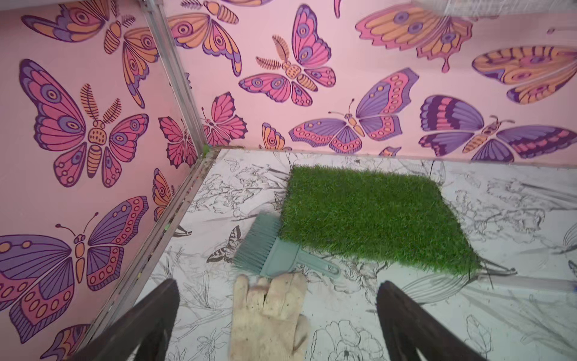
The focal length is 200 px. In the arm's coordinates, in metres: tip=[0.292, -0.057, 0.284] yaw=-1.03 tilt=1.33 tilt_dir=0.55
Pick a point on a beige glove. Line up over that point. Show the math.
Beige glove: pixel (268, 322)
Where the gripper would land: below the image
Gap right in the image ≈ -0.025 m
Gap up in the image ≈ 0.060 m
Image right, in the arm's axes = (cos(yaw), sin(yaw)) = (cos(-1.03), sin(-1.03)) = (0.515, -0.857)
Image up, in the arm's axes = (-sin(yaw), cos(yaw)) = (0.857, 0.515)
Move = gap right · image right + gap up · image up = -0.025 · (0.515, -0.857) + 0.060 · (0.857, 0.515) = (0.039, 0.052) m
Target = tip + move = (0.292, -0.057) + (0.039, 0.052) = (0.331, -0.005) m
Distance to move = √(0.039² + 0.052²) = 0.065 m
Lined up before the move (within 0.02 m)? 0.065 ≥ 0.02, so no
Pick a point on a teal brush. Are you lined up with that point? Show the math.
Teal brush: pixel (265, 249)
Where the gripper would land: below the image
Gap right in the image ≈ -0.034 m
Gap up in the image ≈ 0.174 m
Image right, in the arm's axes = (cos(yaw), sin(yaw)) = (cos(-1.03), sin(-1.03)) = (0.515, -0.857)
Image up, in the arm's axes = (-sin(yaw), cos(yaw)) = (0.857, 0.515)
Move = gap right · image right + gap up · image up = -0.034 · (0.515, -0.857) + 0.174 · (0.857, 0.515) = (0.132, 0.119) m
Target = tip + move = (0.292, -0.057) + (0.132, 0.119) = (0.424, 0.062) m
Distance to move = √(0.132² + 0.119²) = 0.178 m
Lined up (within 0.02 m)? 0.178 ≥ 0.02, so no
